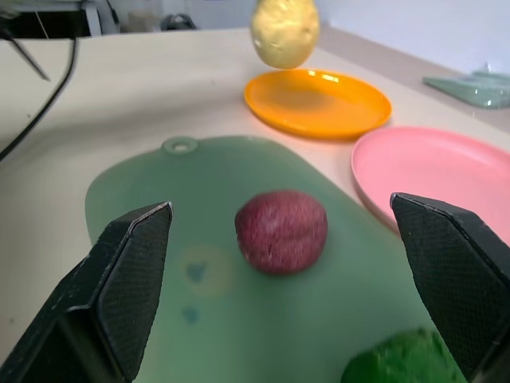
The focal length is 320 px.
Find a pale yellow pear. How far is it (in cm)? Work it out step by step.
Position in the image: (285, 33)
Edges: (251, 34), (319, 34)
Apparent size = 319 − 251 = 68 px
Physical size ≈ 7.1 cm
Depth = focal length × physical size / apparent size = 320 × 7.1 / 68 = 33.4 cm
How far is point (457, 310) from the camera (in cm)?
7.0
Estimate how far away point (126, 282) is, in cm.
6.6
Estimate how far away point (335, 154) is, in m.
0.35
